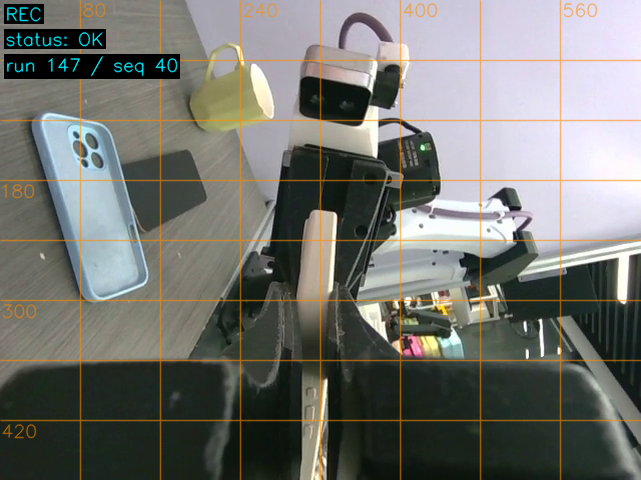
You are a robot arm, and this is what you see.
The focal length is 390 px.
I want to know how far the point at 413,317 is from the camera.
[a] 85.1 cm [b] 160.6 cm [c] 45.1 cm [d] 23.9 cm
b
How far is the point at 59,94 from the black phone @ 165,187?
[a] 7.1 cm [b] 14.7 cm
b
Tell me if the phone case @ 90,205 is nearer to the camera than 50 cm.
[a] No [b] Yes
b
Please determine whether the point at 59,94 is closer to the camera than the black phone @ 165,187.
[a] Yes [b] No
a
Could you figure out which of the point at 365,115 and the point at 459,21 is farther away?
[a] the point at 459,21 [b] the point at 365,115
a
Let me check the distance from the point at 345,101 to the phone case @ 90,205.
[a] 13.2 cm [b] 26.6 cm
b
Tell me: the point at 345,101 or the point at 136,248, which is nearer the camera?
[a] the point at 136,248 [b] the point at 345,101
b
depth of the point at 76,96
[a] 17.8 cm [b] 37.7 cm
b
